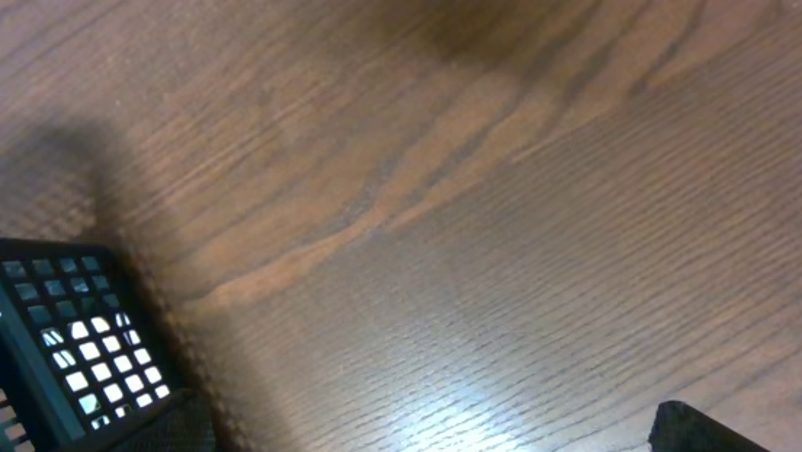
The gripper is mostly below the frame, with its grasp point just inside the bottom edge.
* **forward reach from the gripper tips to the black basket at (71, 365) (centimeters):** 11
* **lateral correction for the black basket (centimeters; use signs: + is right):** -17
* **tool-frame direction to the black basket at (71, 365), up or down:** down
